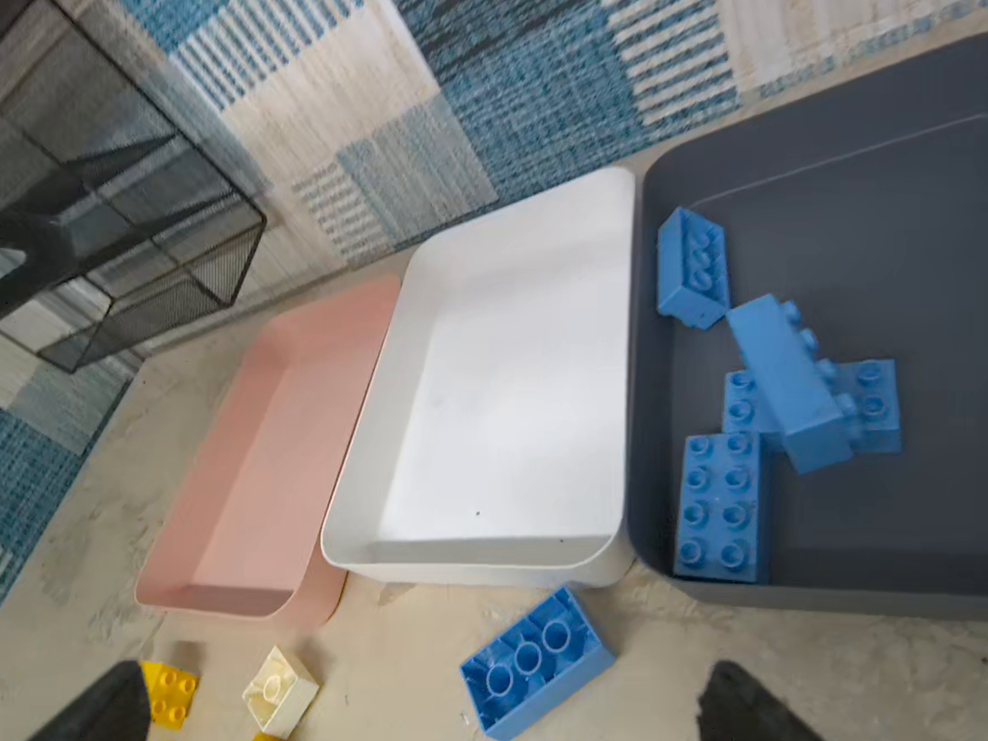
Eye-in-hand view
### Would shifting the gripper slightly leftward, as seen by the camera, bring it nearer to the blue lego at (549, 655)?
no

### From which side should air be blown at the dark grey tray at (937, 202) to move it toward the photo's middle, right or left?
right

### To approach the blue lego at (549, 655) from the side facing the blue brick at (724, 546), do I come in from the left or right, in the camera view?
right

